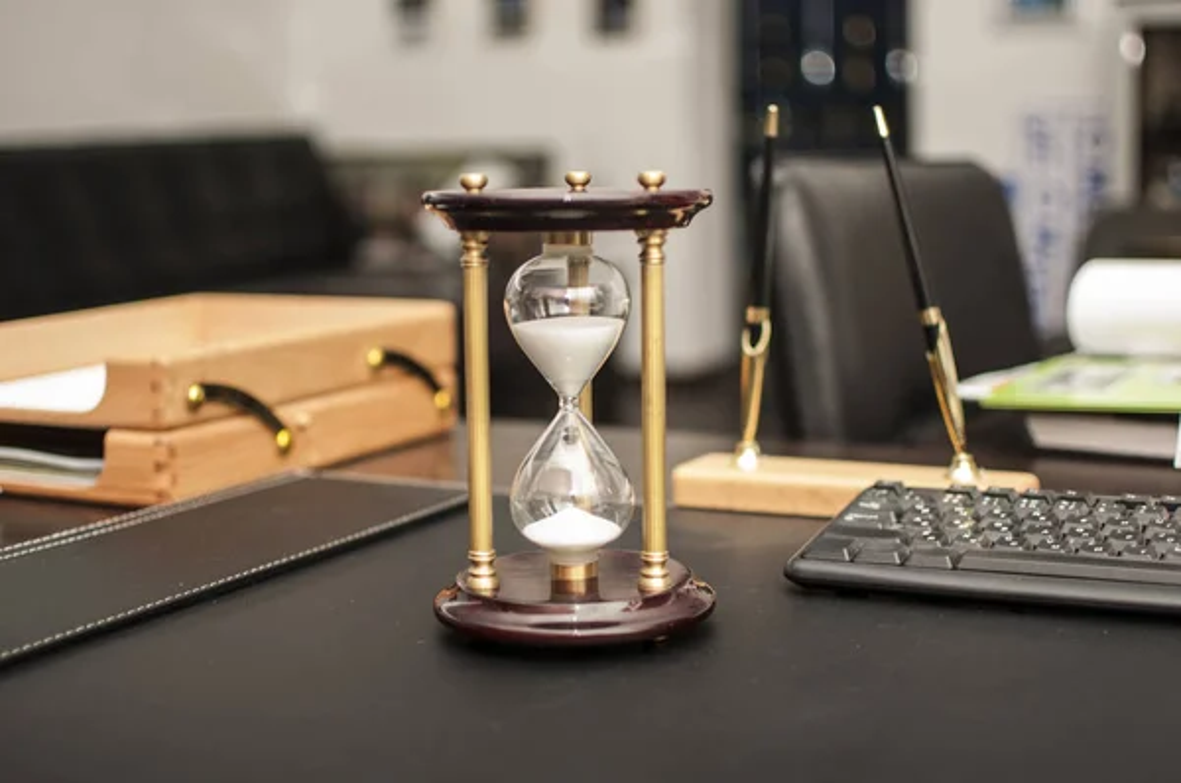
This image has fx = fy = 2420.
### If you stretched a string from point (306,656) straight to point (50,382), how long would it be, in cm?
40.4 cm.

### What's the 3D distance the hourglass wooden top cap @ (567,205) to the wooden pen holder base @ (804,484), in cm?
28.3 cm.

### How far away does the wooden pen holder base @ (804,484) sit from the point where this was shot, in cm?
118.2 cm.

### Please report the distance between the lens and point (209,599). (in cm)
103.6 cm.

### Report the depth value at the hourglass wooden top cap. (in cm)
95.2 cm.

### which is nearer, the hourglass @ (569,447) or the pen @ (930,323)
The hourglass.

